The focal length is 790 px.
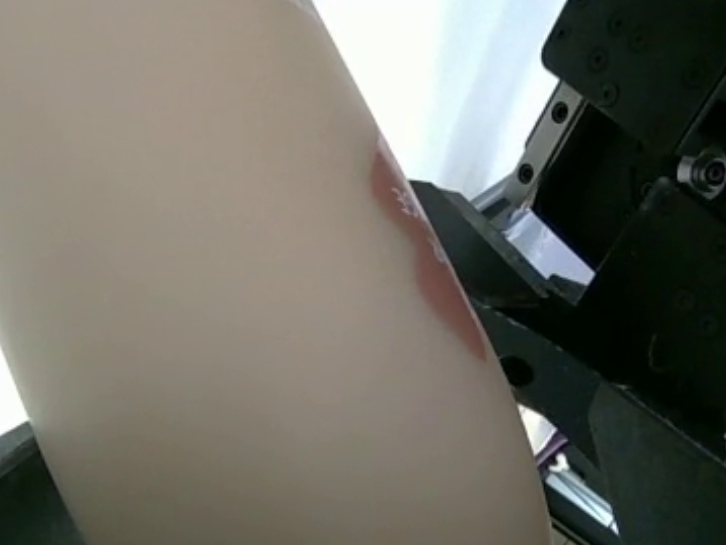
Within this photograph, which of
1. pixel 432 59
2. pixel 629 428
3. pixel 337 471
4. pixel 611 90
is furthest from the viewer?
pixel 432 59

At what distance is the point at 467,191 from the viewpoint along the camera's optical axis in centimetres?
54.9

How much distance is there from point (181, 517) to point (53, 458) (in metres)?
0.021

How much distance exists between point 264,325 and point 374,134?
3.8 cm

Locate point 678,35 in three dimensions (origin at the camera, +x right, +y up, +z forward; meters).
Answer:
(0.071, 0.053, 0.177)

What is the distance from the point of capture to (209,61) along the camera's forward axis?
0.328 ft

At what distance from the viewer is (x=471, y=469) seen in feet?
0.311

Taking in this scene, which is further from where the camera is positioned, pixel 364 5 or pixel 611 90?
pixel 364 5

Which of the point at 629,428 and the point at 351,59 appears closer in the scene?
the point at 629,428

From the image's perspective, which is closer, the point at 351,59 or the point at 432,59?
the point at 351,59

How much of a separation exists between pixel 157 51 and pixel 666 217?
0.123 m

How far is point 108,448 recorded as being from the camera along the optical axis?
91 millimetres

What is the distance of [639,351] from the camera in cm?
18.4

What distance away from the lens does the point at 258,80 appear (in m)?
0.102

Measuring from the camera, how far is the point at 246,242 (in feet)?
0.303

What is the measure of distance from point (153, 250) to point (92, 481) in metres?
0.028

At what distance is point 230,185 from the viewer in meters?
0.094

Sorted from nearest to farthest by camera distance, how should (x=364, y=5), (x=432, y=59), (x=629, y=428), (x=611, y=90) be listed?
(x=629, y=428) → (x=611, y=90) → (x=364, y=5) → (x=432, y=59)

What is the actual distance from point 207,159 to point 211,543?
0.044 meters

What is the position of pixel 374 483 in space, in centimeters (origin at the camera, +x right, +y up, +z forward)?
(0.1, -2.4, 8.8)

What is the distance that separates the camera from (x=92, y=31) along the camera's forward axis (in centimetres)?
9.7

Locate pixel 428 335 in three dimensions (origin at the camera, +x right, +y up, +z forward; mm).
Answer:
(8, -8, 99)

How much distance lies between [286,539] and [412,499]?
0.049 feet
